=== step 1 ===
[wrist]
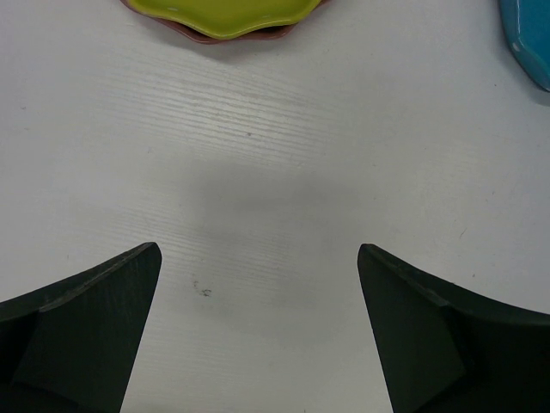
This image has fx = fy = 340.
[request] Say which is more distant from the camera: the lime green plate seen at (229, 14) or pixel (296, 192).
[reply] Pixel (296, 192).
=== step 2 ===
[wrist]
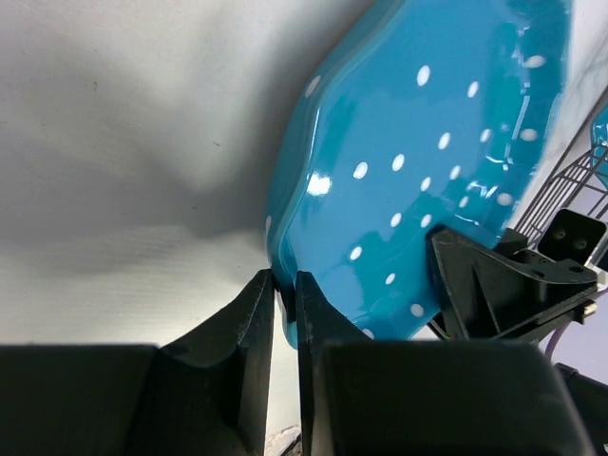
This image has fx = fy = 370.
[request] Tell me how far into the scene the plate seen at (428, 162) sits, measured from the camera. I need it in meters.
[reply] 0.184m.
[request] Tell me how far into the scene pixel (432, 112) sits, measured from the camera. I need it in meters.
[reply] 0.165m.
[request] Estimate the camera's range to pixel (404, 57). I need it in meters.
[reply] 0.137m.
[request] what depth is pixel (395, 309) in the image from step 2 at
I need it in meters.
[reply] 0.227m.
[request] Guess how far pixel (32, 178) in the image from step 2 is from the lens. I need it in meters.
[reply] 0.095m.
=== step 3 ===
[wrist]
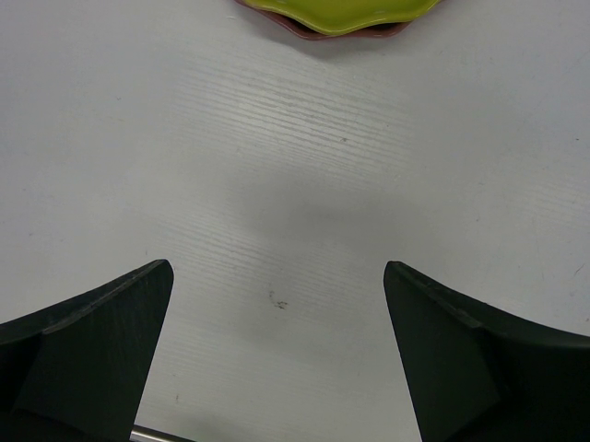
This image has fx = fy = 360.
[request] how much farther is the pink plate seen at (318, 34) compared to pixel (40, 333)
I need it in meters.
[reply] 0.141m.
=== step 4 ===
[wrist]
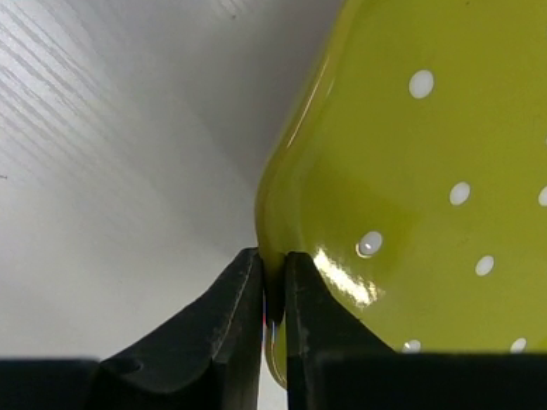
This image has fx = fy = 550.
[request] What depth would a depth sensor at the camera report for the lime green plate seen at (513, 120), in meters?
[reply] 0.162m.
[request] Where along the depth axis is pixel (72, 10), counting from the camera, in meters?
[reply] 0.159m.
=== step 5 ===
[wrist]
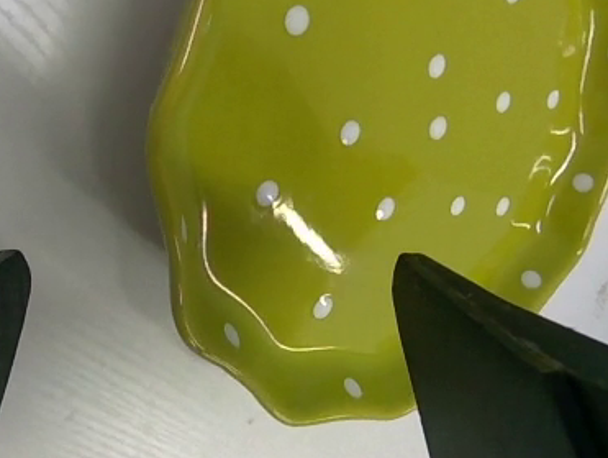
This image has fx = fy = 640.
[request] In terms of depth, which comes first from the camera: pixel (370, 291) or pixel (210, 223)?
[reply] Pixel (210, 223).
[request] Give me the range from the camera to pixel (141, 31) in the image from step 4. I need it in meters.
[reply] 0.165m.
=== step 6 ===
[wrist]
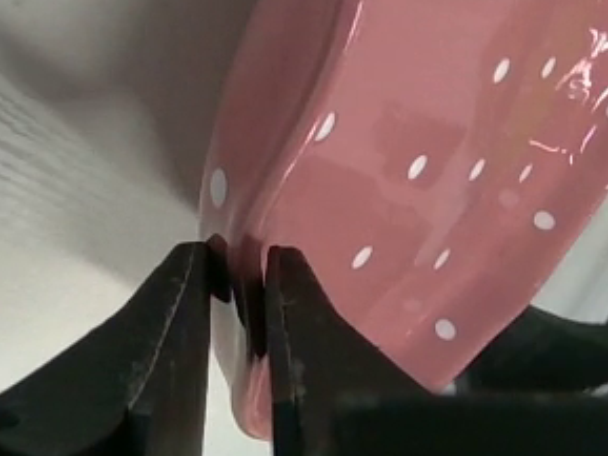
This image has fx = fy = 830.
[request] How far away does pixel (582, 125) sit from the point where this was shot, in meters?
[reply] 0.233m.
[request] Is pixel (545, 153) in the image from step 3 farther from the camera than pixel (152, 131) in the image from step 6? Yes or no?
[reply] Yes.
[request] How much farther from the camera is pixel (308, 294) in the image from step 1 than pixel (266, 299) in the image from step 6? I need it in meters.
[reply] 0.154m.
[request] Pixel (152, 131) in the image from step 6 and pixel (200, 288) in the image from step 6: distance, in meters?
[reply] 0.067m.
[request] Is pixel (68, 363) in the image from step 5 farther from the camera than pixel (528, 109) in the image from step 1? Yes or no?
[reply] No.
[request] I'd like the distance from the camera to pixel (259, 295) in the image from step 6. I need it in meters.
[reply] 0.134m.
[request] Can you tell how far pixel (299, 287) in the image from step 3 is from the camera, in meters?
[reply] 0.269m.
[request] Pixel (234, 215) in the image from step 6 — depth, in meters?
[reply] 0.127m.
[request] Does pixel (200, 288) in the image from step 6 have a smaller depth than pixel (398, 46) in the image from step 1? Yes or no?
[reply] Yes.
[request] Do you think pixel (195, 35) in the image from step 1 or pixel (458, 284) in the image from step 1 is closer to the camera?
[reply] Pixel (195, 35) in the image from step 1.
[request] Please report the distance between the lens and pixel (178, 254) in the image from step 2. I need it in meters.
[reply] 0.146m.
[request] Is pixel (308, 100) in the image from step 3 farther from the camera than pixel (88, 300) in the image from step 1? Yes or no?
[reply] Yes.
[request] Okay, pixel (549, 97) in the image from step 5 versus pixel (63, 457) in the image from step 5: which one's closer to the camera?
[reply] Pixel (63, 457) in the image from step 5.
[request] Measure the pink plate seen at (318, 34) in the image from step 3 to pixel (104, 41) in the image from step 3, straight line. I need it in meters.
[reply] 0.147m.
